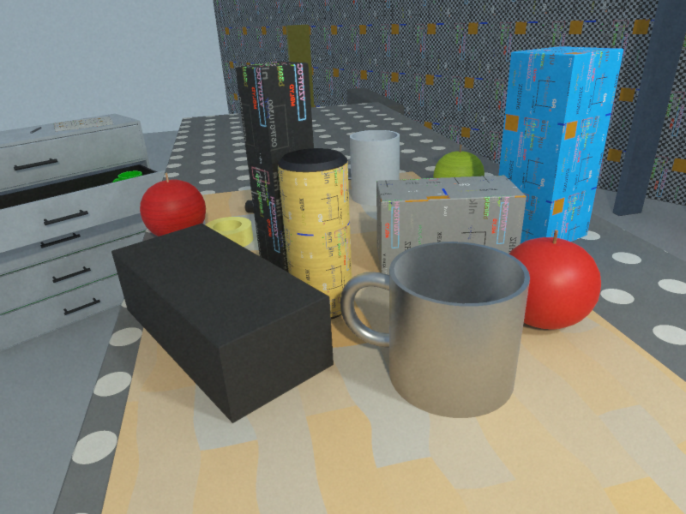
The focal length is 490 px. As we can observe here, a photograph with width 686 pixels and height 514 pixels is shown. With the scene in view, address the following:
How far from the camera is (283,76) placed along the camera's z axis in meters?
0.373

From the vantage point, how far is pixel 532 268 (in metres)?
0.360

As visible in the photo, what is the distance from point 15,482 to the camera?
114.2 cm

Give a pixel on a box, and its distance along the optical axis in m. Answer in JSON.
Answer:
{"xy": [226, 316], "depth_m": 0.314}

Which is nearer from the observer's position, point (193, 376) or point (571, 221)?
point (193, 376)

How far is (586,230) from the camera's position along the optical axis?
540mm

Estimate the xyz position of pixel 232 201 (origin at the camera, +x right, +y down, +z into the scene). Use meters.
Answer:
(-0.153, -0.077, 0.687)

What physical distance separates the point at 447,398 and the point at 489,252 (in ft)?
0.337

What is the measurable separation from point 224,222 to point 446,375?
35.9 cm

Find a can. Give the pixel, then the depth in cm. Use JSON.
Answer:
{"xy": [317, 219], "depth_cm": 36.8}

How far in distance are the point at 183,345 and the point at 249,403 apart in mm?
65

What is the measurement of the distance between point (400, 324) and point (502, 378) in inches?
2.81

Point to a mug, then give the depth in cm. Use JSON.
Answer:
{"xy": [372, 163], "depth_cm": 62.6}

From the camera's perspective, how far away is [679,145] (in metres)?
2.417

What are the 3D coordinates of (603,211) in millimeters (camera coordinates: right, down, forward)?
(1302, -229, 2468)

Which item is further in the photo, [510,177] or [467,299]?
[510,177]

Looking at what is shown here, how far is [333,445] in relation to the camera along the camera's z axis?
293 millimetres

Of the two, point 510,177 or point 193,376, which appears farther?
point 510,177

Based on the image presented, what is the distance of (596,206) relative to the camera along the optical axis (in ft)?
8.279

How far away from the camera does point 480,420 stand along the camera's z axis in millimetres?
306
